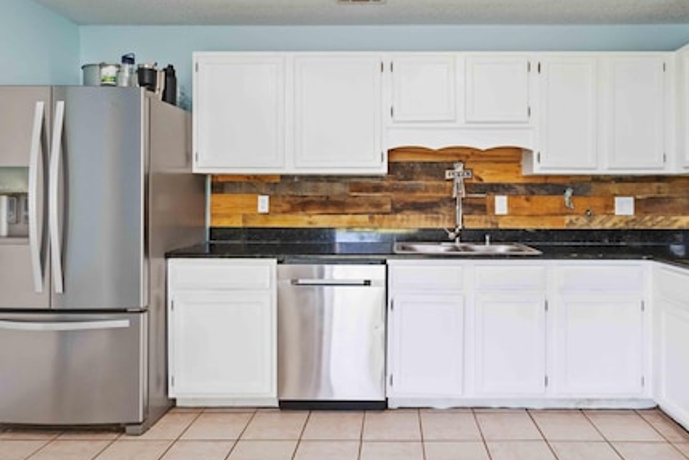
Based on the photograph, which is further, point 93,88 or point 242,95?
point 242,95

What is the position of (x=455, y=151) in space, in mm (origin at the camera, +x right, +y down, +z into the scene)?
(733, -514, 3388)

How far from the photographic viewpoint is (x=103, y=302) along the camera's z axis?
2.74 metres

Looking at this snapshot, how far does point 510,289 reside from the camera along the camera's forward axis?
9.26 feet

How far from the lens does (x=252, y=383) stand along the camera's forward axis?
297 cm

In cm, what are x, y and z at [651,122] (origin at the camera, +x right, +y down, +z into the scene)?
(182, -64, 298)

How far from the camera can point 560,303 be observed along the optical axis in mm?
2812

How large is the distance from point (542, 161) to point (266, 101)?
1.68 metres

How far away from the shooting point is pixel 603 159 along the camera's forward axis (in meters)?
3.02

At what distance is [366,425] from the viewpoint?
278cm

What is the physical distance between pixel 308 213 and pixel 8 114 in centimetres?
169

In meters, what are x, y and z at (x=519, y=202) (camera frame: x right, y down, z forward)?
(1.16, -0.18, 3.39)

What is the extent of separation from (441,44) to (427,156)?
2.42 feet

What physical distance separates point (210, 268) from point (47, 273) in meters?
0.76

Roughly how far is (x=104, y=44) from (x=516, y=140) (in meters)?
2.76

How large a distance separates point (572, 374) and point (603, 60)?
1819mm

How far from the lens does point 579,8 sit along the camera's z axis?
9.81 feet

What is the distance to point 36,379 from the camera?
278 centimetres

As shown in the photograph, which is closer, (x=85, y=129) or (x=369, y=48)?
(x=85, y=129)

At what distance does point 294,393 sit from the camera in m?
2.95

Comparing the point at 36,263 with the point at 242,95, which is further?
the point at 242,95
